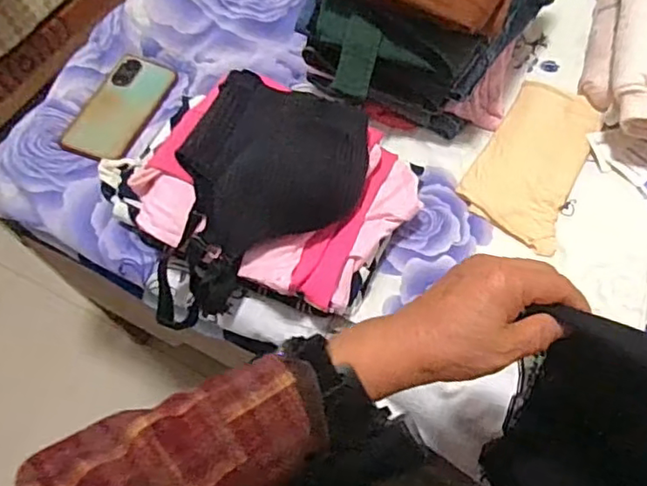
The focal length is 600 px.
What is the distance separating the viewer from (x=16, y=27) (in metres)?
1.394

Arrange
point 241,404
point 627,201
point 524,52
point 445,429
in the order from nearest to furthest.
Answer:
point 241,404 → point 445,429 → point 627,201 → point 524,52

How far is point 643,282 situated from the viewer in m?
0.563

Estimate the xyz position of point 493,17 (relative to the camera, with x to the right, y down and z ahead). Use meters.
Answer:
(0.170, -0.223, 0.592)

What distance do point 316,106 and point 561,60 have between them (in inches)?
13.81

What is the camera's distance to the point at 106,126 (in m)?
0.782

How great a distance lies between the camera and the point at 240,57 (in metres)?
0.814

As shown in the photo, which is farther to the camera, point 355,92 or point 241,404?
point 355,92

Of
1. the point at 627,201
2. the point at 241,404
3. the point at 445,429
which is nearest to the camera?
the point at 241,404

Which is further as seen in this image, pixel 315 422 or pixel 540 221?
pixel 540 221

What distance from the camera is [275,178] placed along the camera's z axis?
60.2cm

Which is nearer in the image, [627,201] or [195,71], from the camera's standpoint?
[627,201]

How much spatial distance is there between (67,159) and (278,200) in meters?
0.302

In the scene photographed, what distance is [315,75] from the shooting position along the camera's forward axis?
0.798 meters

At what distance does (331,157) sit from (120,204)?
25.1 cm

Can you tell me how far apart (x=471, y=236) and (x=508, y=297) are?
0.301 meters

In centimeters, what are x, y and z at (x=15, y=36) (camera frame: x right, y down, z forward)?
(-66.4, -44.7, 139.2)

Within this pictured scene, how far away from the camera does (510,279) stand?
325 millimetres

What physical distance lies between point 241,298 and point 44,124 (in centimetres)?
35.3

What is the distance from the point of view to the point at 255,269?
0.590 metres

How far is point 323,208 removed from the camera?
0.608 meters

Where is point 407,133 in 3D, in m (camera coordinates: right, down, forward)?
(0.103, -0.131, 0.722)

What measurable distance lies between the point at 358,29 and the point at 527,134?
22.1cm
